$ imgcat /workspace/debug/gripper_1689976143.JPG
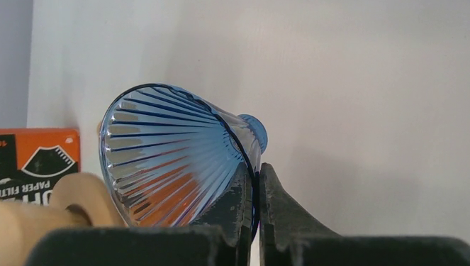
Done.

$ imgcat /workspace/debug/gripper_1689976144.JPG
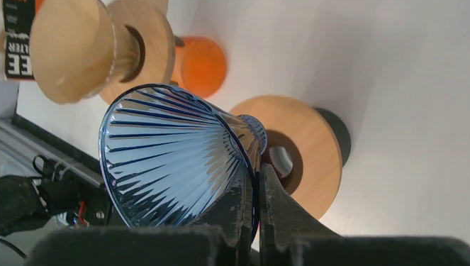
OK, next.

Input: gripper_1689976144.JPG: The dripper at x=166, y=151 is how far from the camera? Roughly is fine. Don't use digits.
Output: eighteen centimetres
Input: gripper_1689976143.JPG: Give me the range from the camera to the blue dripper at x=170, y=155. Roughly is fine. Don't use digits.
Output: nineteen centimetres
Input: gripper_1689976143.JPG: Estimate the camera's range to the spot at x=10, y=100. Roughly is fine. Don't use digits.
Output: seventy centimetres
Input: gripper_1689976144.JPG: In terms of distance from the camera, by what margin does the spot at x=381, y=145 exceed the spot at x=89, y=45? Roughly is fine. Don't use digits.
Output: eight centimetres
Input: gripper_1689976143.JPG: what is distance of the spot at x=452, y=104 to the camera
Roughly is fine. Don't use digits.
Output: twenty-four centimetres
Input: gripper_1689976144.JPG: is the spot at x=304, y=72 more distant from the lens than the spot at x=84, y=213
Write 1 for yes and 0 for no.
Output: 0
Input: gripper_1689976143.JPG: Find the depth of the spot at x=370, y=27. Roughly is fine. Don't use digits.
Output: twenty-seven centimetres
